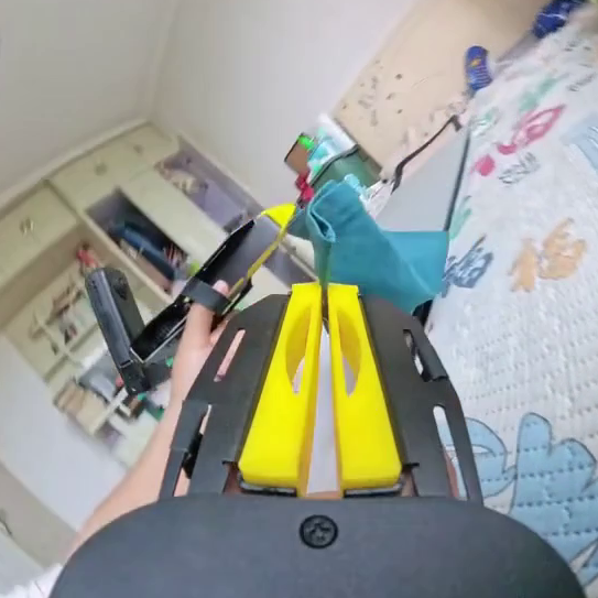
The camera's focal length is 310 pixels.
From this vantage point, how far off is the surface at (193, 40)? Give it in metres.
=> Depth: 2.64 metres.
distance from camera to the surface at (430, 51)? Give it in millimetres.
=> Around 1832 millimetres.
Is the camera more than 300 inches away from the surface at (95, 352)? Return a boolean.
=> False
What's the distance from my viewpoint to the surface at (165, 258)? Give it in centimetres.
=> That's 344 centimetres.
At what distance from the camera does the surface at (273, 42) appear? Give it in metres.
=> Close to 2.39 metres.
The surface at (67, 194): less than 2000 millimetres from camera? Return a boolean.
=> False
